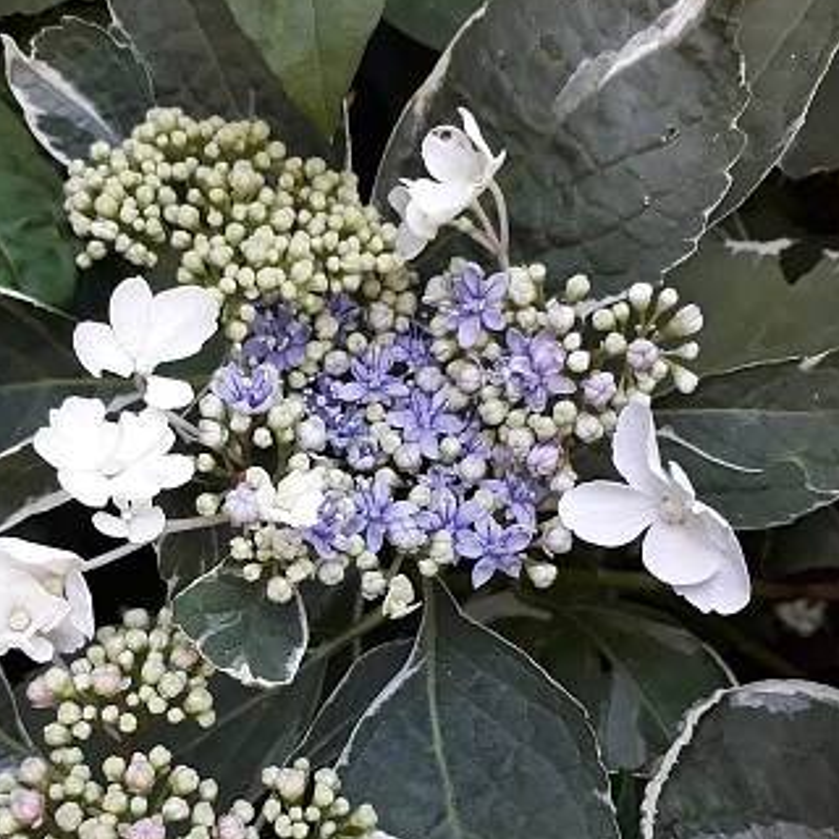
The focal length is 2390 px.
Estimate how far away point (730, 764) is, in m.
0.405
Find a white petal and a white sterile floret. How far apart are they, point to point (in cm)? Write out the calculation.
White petal: pixel (606, 512), depth ≈ 38.9 cm
White sterile floret: pixel (662, 520), depth ≈ 38.9 cm
Offset in the image plane ≈ 0.9 cm
Depth offset = 38.9 - 38.9 = 0.0 cm
Total distance = √(offset in the image plane² + depth offset²) = √(0.9² + 0.0²) = 0.9 cm
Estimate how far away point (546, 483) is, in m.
0.402
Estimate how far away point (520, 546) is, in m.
0.395
